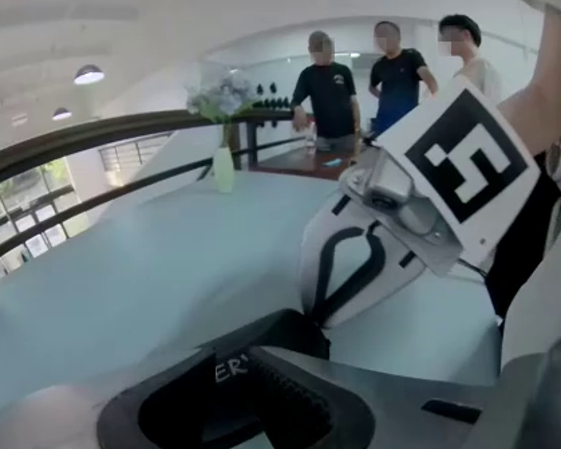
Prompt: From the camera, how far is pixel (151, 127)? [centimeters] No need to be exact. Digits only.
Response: 56

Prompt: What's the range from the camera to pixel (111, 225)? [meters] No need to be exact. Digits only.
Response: 0.38

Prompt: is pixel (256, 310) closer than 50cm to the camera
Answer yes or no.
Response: yes

